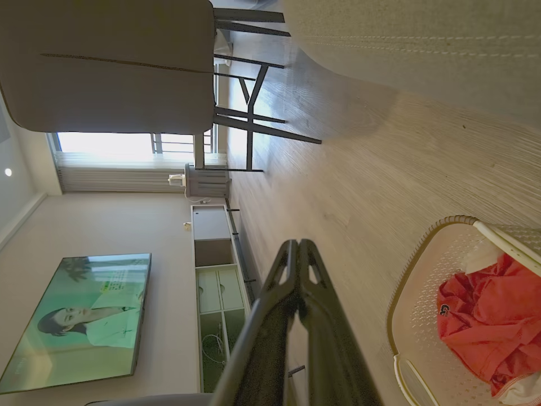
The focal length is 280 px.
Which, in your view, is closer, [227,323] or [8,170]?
[227,323]

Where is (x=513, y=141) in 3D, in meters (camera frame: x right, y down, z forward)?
(0.383, -0.098, 0.400)

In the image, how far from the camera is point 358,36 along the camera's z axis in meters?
0.243

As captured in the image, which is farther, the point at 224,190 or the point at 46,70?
the point at 224,190

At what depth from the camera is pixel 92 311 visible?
7.354ft

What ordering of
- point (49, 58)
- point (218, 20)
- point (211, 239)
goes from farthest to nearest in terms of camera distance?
point (211, 239) → point (218, 20) → point (49, 58)

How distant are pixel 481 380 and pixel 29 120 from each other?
3.821 feet

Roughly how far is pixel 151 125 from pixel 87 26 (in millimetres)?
288

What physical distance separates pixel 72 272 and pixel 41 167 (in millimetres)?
1848

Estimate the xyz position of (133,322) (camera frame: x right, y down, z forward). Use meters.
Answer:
(-1.022, 0.900, 2.177)

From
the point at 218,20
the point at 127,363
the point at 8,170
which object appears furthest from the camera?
the point at 8,170

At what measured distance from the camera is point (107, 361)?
1.914m

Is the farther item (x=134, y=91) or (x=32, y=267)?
(x=32, y=267)

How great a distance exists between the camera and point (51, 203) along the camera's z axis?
12.062ft

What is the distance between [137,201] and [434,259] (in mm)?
4025

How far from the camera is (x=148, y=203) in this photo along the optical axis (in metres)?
3.854

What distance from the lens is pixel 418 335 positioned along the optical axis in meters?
0.464

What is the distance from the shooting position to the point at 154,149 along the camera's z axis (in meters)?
3.938

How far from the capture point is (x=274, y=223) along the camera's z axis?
1815 millimetres

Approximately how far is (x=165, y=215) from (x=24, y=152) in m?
1.807

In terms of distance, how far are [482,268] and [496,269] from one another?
19mm

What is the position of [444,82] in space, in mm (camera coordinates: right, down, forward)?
(131, -91, 197)

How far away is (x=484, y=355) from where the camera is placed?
14.27 inches
